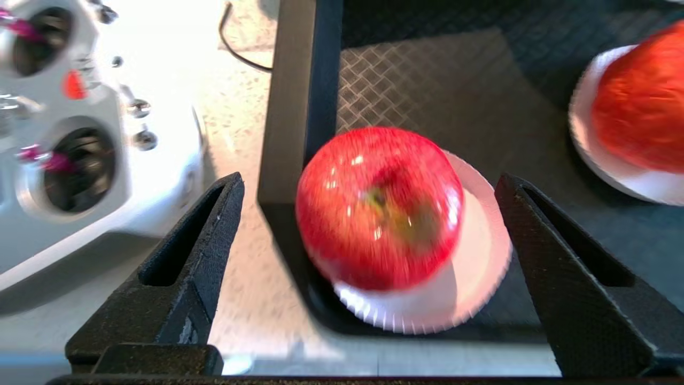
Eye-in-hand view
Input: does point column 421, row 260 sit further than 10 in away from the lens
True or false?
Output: False.
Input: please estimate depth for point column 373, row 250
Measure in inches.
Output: Approx. 5.6 in.
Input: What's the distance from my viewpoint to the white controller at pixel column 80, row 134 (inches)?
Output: Approx. 7.1 in.
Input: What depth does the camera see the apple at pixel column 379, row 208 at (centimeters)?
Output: Approx. 14.4 cm.
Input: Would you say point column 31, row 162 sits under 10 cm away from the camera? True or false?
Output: False.
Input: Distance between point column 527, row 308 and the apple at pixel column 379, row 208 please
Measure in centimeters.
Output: Approx. 11.3 cm.
